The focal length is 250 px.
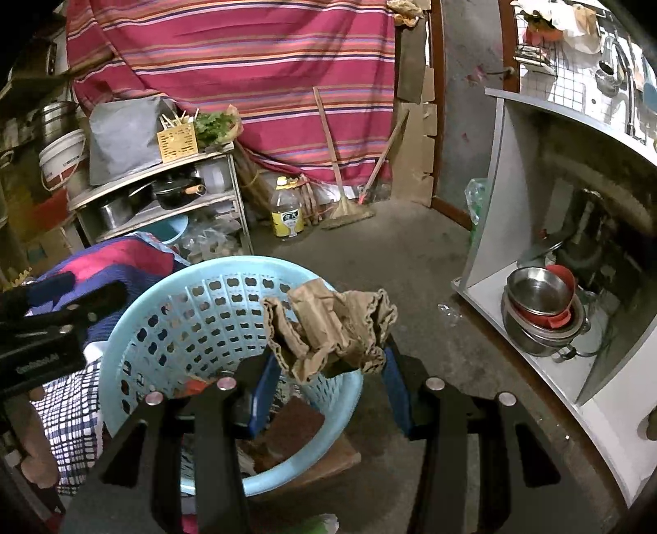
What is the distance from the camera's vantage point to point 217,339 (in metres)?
0.320

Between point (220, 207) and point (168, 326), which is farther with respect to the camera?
point (220, 207)

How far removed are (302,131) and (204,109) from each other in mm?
546

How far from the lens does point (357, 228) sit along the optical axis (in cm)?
136.5

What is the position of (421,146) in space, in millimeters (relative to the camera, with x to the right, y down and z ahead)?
(587, -786, 1406)

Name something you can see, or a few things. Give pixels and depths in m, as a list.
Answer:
- crumpled brown paper wad (329, 329): 0.102 m

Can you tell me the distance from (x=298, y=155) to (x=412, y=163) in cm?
74.7

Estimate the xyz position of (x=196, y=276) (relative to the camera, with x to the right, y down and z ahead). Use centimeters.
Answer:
(-15.8, 0.8, 27.0)

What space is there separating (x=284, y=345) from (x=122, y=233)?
115.2 centimetres

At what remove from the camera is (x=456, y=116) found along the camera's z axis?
1.103 m

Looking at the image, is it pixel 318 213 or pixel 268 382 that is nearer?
pixel 268 382

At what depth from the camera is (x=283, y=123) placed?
46.32 inches

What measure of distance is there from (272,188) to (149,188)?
636 mm

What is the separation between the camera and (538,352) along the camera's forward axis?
0.489 metres

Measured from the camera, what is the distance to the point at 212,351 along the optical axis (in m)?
0.319

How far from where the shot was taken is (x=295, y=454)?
12.0cm

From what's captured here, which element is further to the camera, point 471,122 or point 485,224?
point 471,122

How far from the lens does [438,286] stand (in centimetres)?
97.9
